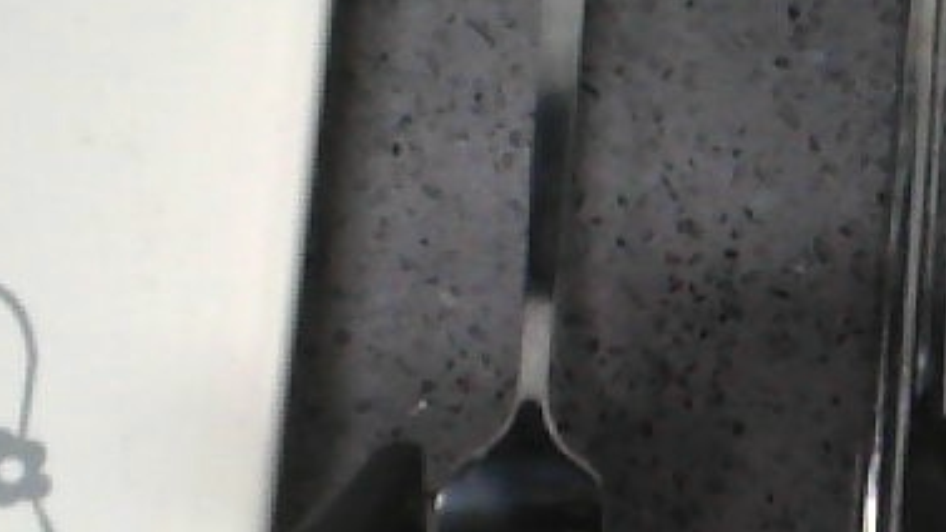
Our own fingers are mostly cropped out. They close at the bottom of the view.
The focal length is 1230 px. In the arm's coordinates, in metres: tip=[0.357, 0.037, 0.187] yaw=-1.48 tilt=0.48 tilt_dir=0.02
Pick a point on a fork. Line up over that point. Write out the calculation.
Fork: at (520, 503)
Spot straight below the gripper: (657, 449)
Offset right in the image ≈ -0.020 m
Offset up in the image ≈ -0.006 m
Image right, in the arm's axes = (cos(yaw), sin(yaw)) = (cos(-1.48), sin(-1.48)) = (0.091, -0.996)
Image up, in the arm's axes = (-sin(yaw), cos(yaw)) = (0.996, 0.091)
Move = offset right * image right + offset up * image up = -0.020 * (0.091, -0.996) + (-0.006) * (0.996, 0.091) = (-0.008, 0.019) m
New position = tip + move = (0.357, 0.037) + (-0.008, 0.019) = (0.349, 0.056) m
Distance to move = sqrt((-0.008)^2 + 0.019^2) = 0.021 m
Lined up before moving (within 0.02 m)? 0.021 >= 0.02, so no
